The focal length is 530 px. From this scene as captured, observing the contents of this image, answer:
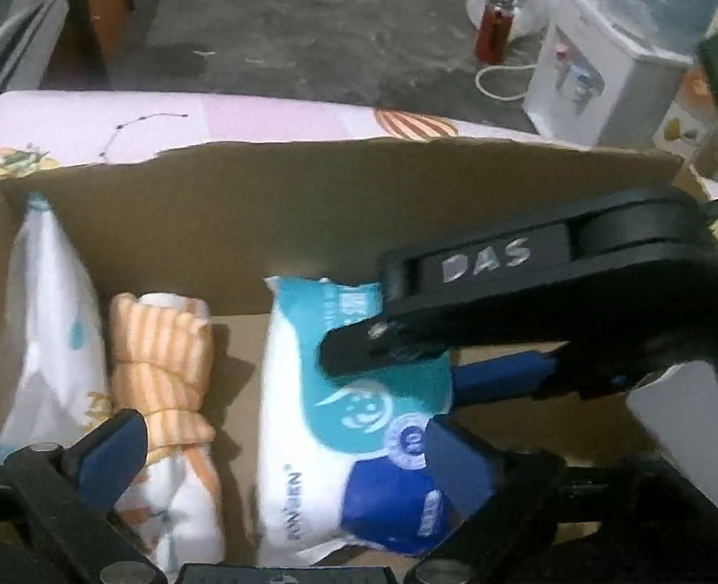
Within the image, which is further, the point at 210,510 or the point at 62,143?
the point at 62,143

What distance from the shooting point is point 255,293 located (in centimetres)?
24.7

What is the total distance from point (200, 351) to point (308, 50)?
44.91 inches

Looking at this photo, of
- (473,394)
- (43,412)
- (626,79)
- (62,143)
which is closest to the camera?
(43,412)

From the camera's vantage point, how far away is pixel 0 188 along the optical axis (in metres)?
0.165

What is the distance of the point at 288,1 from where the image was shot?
1.312 m

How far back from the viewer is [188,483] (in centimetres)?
18.5

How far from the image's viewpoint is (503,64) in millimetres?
1202

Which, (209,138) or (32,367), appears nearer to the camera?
(32,367)

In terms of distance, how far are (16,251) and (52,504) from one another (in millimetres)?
135

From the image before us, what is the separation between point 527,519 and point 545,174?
0.547 ft

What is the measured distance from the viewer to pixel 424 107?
109.2 cm

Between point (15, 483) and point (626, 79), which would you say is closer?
point (15, 483)

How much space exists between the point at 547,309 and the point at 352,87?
109.4cm

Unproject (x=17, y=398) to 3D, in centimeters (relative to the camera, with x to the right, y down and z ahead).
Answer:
(-10.7, 3.4, 14.1)

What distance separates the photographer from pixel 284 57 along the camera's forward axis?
1157 millimetres

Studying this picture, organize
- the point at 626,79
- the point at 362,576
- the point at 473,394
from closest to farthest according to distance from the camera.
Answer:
the point at 362,576 < the point at 473,394 < the point at 626,79

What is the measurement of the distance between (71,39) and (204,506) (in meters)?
1.016

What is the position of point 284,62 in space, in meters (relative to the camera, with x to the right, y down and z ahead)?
(-0.160, -0.531, 1.144)

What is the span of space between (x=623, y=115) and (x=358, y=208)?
820 millimetres

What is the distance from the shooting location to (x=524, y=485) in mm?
87

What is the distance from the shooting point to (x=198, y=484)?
0.187 m

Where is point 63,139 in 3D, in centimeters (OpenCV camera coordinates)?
(-20.3, -10.9, 32.0)
